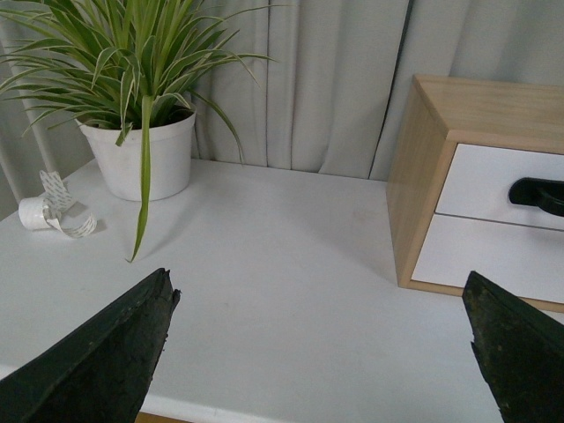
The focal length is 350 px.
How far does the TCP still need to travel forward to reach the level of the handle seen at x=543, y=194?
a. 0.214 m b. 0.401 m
a
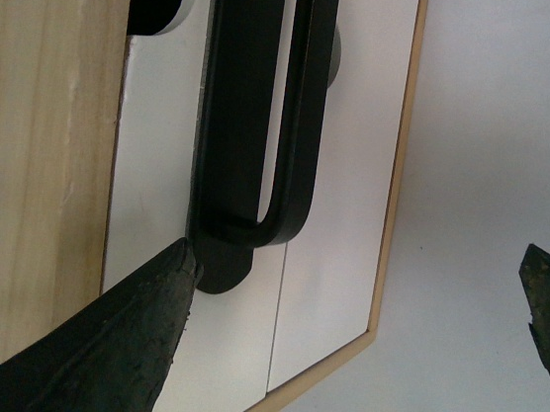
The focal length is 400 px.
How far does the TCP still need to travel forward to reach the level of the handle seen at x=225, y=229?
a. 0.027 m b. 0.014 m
a
